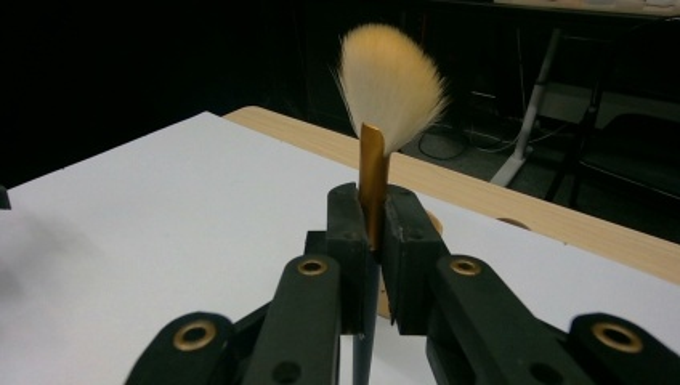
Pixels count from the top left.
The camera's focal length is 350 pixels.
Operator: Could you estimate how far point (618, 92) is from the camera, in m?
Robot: Around 1.218 meters.
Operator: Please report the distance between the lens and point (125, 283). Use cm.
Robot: Point (125, 283) sits about 33.1 centimeters away.
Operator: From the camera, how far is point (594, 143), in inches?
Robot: It's roughly 36.6 inches from the lens.
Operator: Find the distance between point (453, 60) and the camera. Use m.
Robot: 1.811 meters or so.
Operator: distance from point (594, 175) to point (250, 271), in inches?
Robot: My estimate is 36.8 inches.
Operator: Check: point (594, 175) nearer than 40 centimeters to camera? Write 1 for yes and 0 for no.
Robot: 0
